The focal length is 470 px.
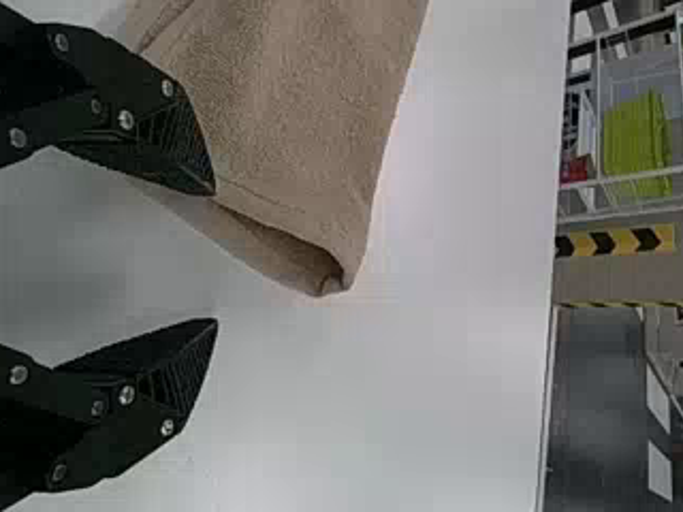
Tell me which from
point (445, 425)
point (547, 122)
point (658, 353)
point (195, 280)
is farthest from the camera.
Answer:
point (658, 353)

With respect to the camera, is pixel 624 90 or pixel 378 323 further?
pixel 624 90

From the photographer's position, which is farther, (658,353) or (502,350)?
(658,353)

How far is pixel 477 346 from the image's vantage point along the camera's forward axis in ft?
1.500

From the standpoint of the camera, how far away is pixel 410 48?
34.8 cm

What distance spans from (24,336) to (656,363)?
746.1 centimetres

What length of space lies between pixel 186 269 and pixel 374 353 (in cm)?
15.5

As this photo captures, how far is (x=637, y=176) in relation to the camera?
1.466 metres

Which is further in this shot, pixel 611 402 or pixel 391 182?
pixel 611 402

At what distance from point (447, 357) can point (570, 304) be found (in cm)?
278.7

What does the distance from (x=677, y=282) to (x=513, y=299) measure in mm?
2305

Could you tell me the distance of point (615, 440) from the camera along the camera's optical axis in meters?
4.124

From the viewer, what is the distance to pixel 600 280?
2449 millimetres

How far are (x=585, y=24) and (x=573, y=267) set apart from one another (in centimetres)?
354.2

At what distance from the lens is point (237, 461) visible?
0.845 feet

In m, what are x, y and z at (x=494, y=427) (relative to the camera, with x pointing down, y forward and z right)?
(0.178, 0.467, 0.158)

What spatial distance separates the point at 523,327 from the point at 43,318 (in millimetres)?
489

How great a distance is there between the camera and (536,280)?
1.918ft

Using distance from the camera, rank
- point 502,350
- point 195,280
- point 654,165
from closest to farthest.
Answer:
point 195,280 → point 502,350 → point 654,165

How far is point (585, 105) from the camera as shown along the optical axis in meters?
2.163

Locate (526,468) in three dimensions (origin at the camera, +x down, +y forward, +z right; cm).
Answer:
(24.2, 50.9, 21.0)

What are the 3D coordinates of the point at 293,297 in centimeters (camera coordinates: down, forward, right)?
(2.6, 29.8, -3.0)

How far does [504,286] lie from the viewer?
0.517m
